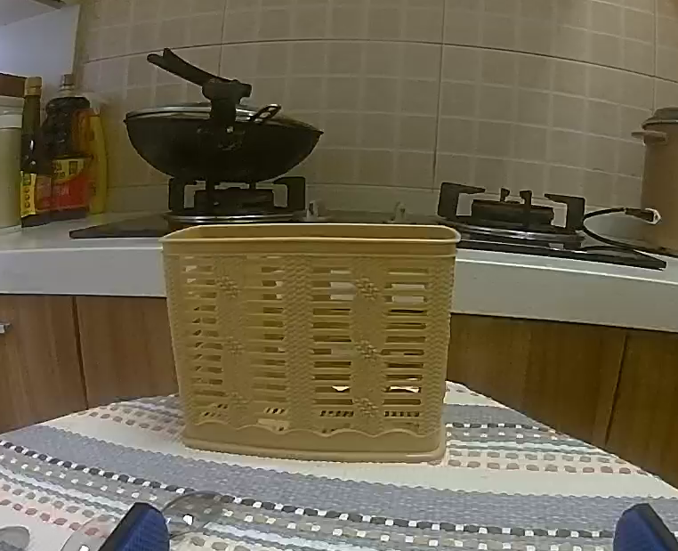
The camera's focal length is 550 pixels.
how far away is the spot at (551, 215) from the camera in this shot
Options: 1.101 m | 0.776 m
0.776 m
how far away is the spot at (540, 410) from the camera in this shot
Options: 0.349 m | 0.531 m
0.531 m
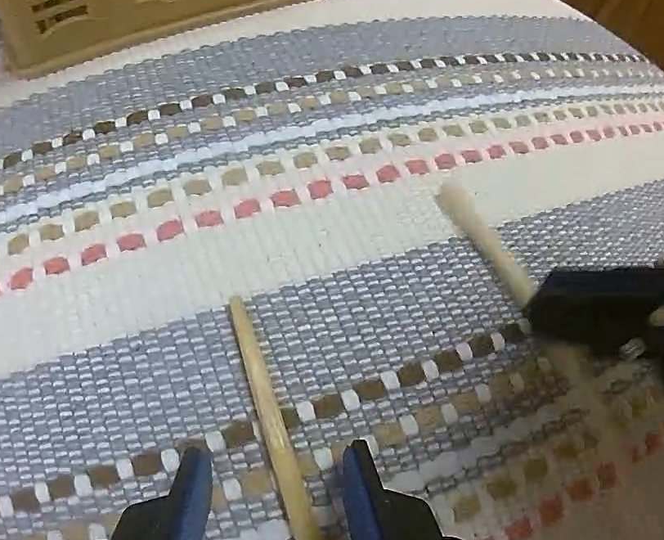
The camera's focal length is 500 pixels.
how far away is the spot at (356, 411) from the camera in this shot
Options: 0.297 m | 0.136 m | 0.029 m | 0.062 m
0.136 m
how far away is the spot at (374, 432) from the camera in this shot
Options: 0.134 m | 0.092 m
0.134 m
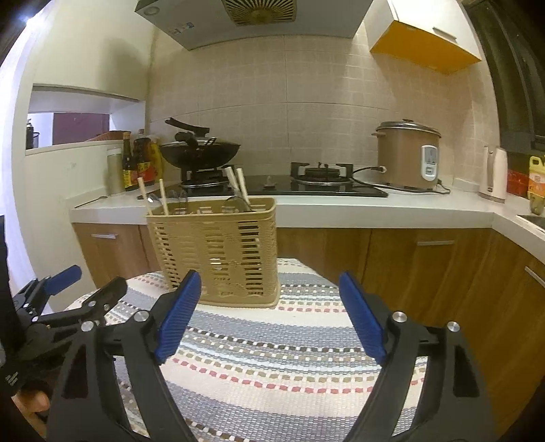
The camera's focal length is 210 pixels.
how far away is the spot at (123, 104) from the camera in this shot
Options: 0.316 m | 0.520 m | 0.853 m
0.853 m
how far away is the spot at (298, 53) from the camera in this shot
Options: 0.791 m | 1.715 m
0.791 m
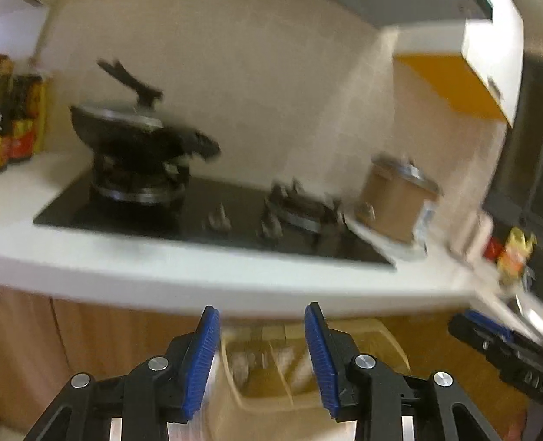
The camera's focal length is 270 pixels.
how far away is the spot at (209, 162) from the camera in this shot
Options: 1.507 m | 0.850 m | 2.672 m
0.850 m
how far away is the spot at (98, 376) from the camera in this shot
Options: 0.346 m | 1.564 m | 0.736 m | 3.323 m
0.346 m
